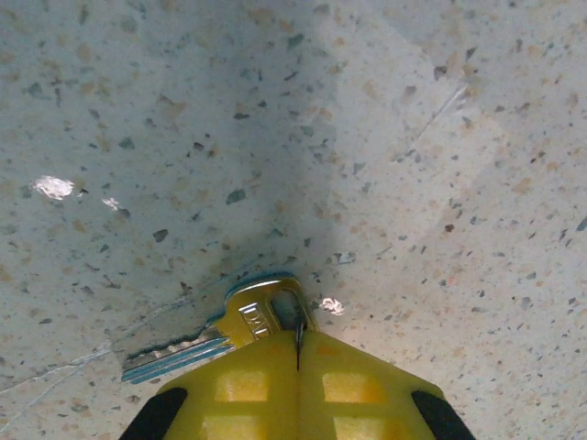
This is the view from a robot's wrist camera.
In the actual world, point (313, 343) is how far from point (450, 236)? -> 44 mm
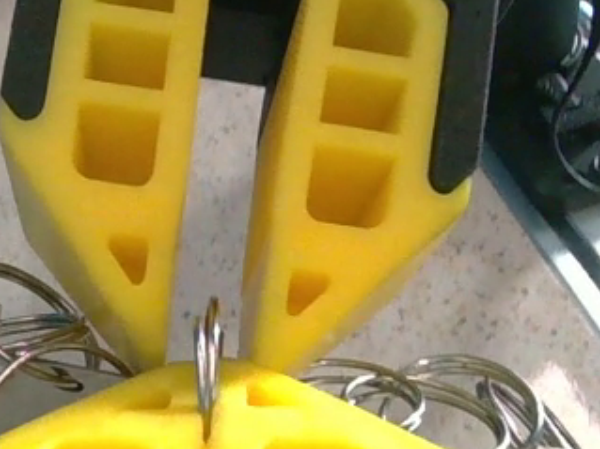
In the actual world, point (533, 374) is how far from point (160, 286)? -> 239 mm
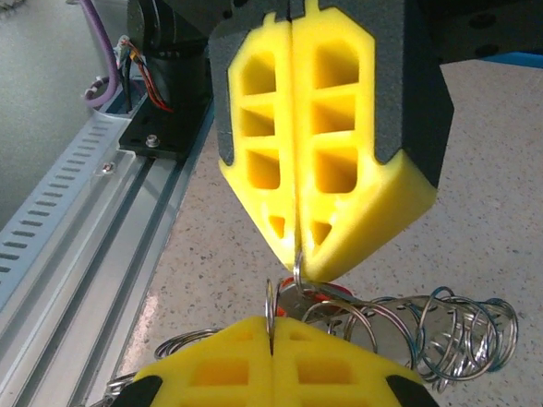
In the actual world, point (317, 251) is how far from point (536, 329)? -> 270 mm
